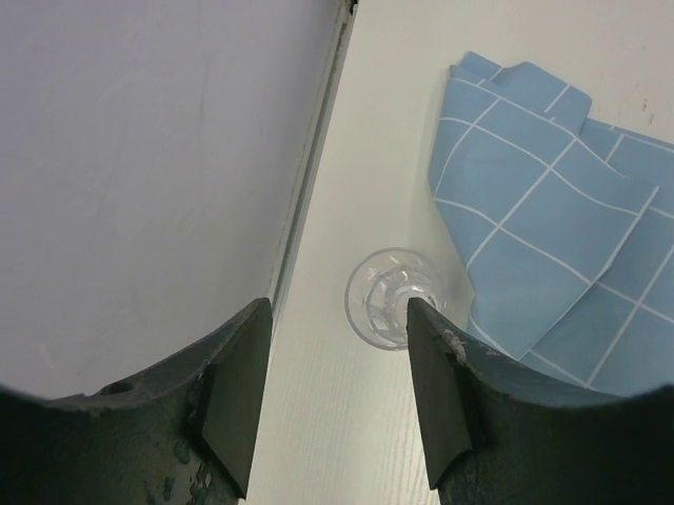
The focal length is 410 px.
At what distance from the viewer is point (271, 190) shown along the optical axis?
1.665 ft

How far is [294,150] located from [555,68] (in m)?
0.316

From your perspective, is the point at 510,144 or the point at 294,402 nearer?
the point at 510,144

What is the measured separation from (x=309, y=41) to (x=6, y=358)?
0.479 meters

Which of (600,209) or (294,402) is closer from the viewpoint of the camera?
(600,209)

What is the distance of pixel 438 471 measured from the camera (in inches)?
3.95

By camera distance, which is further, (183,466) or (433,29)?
(433,29)

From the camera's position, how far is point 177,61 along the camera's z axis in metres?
0.353

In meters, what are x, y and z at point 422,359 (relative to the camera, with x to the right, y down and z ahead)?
(0.023, 0.031, 0.117)

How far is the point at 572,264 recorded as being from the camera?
325mm

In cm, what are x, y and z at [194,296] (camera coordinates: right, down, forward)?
(-14.9, 4.4, 41.0)

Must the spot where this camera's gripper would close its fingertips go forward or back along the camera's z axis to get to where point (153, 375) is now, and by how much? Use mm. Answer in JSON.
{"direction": "back", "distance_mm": 68}

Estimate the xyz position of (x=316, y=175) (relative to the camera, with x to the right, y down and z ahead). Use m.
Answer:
(-0.032, -0.092, 0.497)

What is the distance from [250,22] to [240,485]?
1.492 feet

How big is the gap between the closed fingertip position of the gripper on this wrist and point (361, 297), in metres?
0.215

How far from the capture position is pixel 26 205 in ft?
0.848

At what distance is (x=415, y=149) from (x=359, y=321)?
0.214 meters

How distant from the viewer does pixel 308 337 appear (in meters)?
0.443

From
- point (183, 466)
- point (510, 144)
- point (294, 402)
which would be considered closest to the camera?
point (183, 466)

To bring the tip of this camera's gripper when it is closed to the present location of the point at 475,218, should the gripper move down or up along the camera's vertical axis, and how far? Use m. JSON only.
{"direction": "up", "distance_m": 0.048}

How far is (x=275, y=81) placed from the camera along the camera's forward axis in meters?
0.487

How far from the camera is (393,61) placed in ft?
1.644

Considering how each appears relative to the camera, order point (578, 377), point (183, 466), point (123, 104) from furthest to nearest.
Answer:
point (578, 377), point (123, 104), point (183, 466)

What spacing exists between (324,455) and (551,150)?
14.51 inches

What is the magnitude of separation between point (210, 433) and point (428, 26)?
537 mm

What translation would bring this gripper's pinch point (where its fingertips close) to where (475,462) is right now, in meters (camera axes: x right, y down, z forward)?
(0.026, 0.019, -0.076)

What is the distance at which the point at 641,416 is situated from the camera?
1.47 inches
